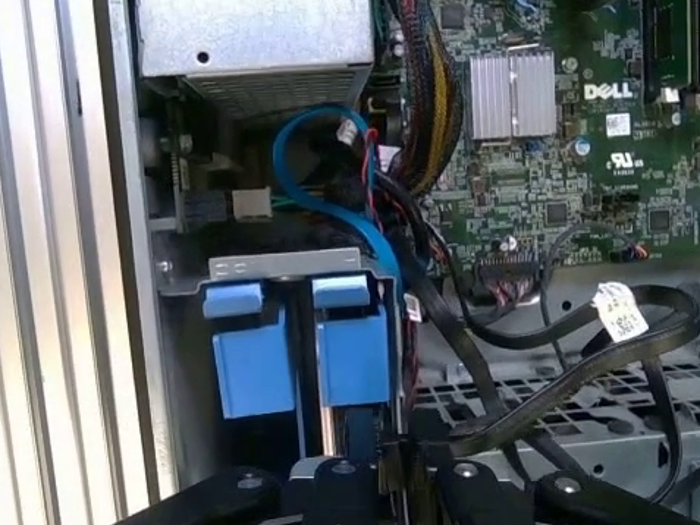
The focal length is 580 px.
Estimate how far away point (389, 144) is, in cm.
28.2
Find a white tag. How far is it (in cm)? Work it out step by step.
Pixel: (615, 304)
Edges: (600, 319), (634, 302)
Size in pixels = sqrt((634 - 600)^2 + (319 - 302)^2) = 38 px
Actual size ≈ 1.3 cm
Depth = focal length * actual size / size in pixels = 580 * 1.3 / 38 = 19.8 cm
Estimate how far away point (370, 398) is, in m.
0.17
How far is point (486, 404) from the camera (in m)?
0.23
